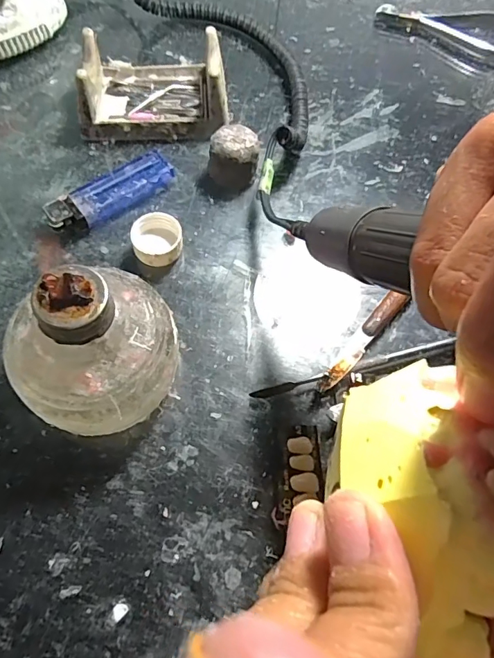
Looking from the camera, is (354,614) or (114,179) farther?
(114,179)

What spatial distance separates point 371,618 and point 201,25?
0.414 metres

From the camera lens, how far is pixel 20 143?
301 mm

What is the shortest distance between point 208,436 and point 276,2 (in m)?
0.369

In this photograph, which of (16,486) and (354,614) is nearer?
(354,614)

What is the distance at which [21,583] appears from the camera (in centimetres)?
20.0

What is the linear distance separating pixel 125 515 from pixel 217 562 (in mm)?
46

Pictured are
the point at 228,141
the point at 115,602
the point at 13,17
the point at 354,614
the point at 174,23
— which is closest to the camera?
the point at 354,614

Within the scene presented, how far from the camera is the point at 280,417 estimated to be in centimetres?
23.7

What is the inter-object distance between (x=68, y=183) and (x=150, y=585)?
0.235 meters

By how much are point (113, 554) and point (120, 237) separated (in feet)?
0.559

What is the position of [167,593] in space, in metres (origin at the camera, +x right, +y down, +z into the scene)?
(-0.034, 0.113, 0.203)

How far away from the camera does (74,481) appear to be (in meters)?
0.217

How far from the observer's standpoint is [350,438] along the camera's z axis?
0.098m

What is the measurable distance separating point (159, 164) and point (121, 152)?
3.7 centimetres

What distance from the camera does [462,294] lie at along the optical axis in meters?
0.103

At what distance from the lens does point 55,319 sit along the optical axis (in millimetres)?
170

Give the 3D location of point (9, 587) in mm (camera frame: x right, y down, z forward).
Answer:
(-102, 110, 199)

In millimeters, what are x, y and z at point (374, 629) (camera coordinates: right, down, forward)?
(18, 43, 69)

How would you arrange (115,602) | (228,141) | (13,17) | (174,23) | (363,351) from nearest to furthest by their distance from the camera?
(115,602)
(363,351)
(228,141)
(13,17)
(174,23)

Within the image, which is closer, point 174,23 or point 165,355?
point 165,355

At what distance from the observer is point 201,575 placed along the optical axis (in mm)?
204

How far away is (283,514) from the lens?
21.4 cm
